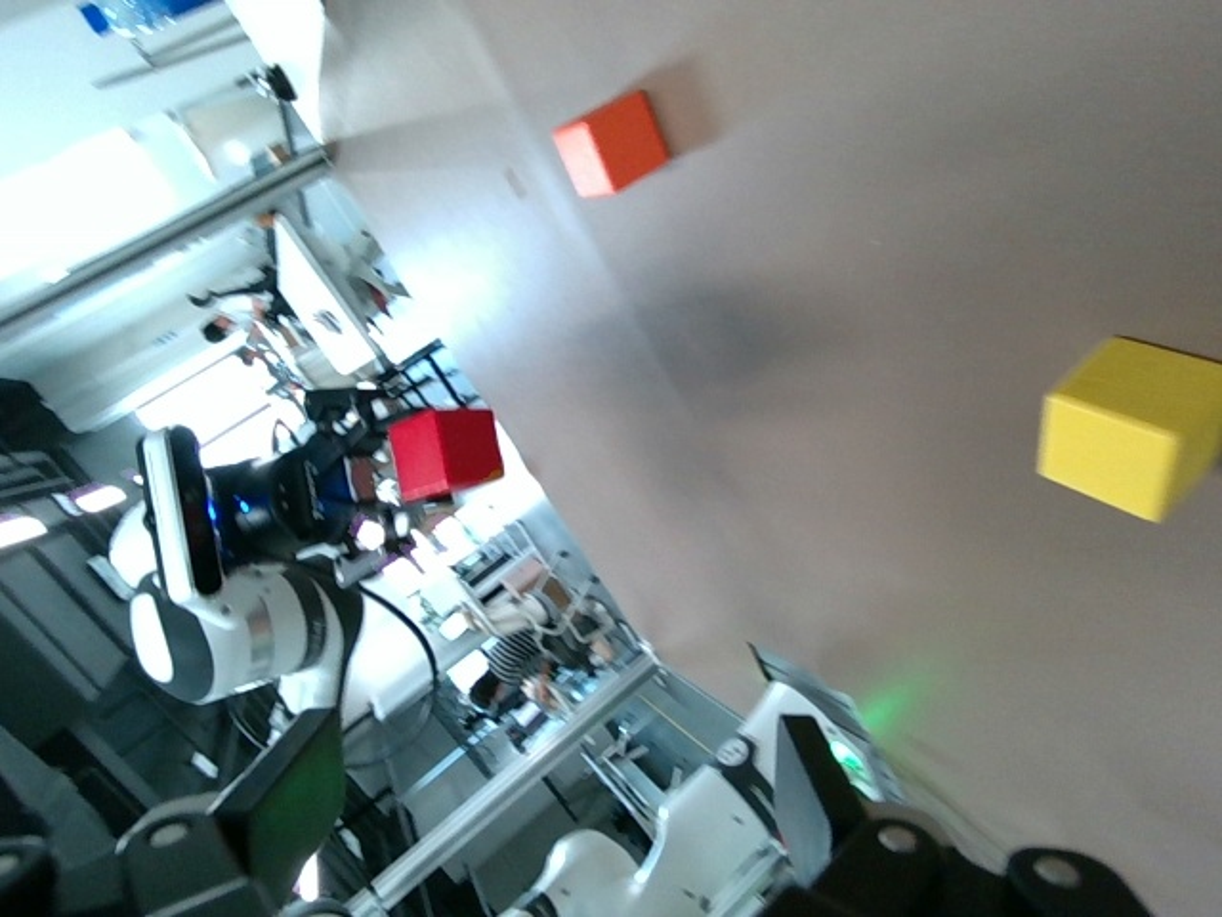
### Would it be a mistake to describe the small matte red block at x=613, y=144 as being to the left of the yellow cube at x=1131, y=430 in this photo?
no

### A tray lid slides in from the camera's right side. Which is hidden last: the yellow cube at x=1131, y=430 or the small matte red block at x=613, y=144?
the small matte red block

